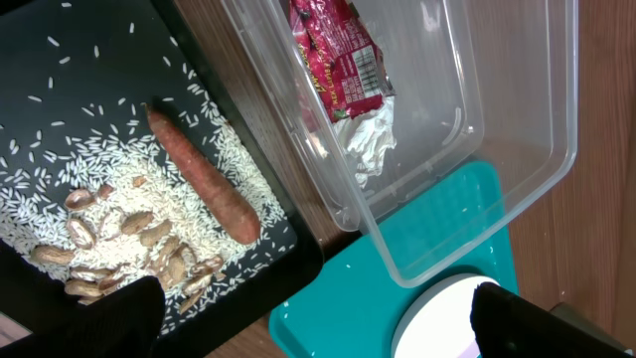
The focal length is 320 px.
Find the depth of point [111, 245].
Around 23.9cm.
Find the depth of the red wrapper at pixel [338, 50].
Around 22.0cm.
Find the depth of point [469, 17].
Around 28.6cm.
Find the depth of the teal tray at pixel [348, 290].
Around 35.7cm.
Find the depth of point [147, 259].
Around 25.1cm.
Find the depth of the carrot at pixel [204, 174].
Around 23.7cm.
